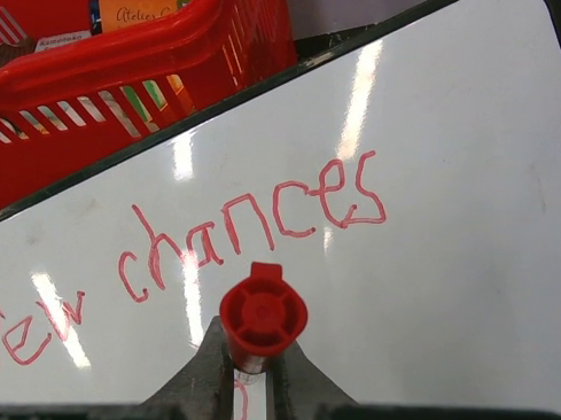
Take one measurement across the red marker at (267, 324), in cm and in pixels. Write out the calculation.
Actual size ≈ 1.3 cm
Edges: (230, 289), (288, 345)
Apparent size = √((288 − 230)² + (345 − 289)²) = 81 px
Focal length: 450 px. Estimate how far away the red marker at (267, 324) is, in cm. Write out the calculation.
Distance from the camera = focal length × actual size ÷ apparent size = 450 × 1.3 ÷ 81 = 7.2 cm
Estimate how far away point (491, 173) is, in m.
0.20
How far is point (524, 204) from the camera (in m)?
0.20
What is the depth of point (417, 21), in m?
0.20
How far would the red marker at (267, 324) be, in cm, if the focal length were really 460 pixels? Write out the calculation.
Distance from the camera = focal length × actual size ÷ apparent size = 460 × 1.3 ÷ 81 = 7.4 cm
